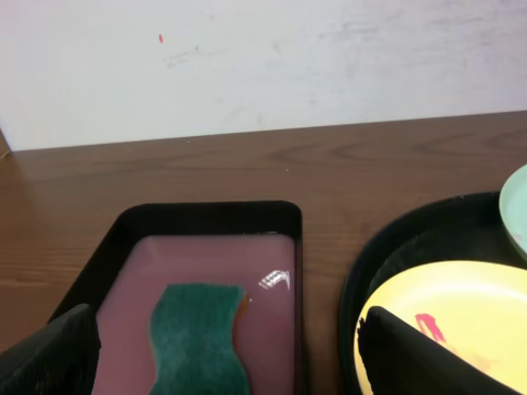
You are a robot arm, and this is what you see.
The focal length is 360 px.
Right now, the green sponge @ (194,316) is 18 cm from the gripper tips.
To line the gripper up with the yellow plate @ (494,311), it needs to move 19 cm to the right.
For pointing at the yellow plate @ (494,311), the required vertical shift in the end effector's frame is down.
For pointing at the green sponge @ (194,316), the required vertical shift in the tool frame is down.
